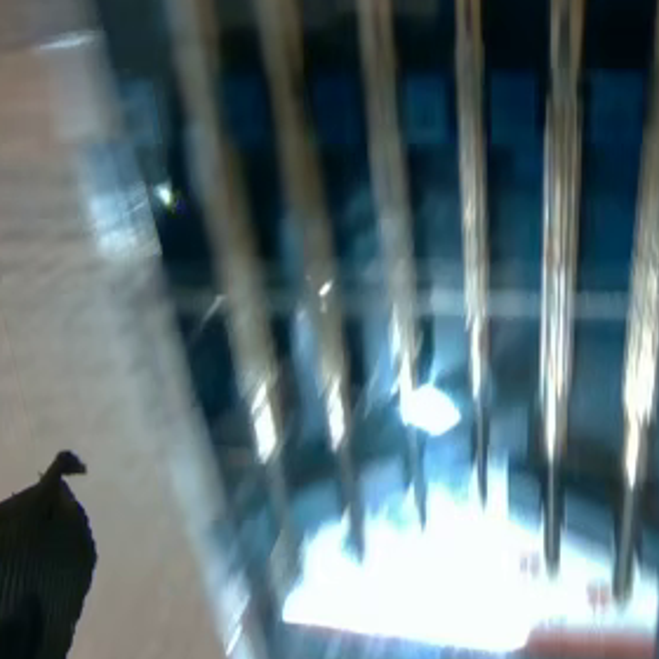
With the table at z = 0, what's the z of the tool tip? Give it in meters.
0.018
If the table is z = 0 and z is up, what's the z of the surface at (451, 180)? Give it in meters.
0.000
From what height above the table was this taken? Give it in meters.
0.082
